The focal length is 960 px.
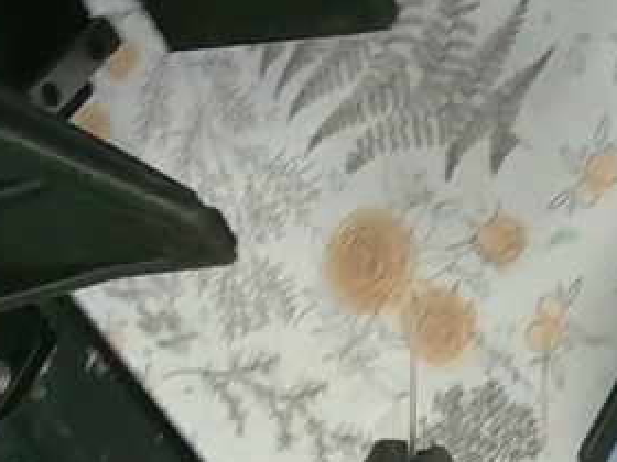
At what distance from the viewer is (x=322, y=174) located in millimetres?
393

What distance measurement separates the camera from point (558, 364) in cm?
32.1

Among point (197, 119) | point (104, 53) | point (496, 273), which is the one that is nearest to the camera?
point (104, 53)

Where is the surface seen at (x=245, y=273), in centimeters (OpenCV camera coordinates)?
(-2.5, 1.9, 40.8)

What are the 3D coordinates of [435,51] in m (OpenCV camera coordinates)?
(0.050, -0.068, 0.372)

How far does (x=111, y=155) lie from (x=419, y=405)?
0.20 meters

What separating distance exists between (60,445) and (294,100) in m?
0.20

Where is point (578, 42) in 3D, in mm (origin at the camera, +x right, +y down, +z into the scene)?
(96, -66, 337)

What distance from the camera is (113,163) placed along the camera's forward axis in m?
0.18

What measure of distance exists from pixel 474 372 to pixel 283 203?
11.3cm

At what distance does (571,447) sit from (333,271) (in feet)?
0.39

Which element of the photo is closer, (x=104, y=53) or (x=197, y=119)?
(x=104, y=53)

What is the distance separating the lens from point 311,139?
15.72 inches

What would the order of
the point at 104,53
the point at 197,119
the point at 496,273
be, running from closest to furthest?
the point at 104,53
the point at 496,273
the point at 197,119

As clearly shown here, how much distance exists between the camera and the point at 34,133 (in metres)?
0.18

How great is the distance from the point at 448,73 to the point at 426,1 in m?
0.03

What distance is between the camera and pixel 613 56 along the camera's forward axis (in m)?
0.33

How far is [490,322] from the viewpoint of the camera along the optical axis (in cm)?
33.9

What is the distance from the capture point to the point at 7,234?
0.659 feet

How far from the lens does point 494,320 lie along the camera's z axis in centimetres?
33.8

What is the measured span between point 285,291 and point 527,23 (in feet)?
0.47

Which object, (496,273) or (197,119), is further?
(197,119)
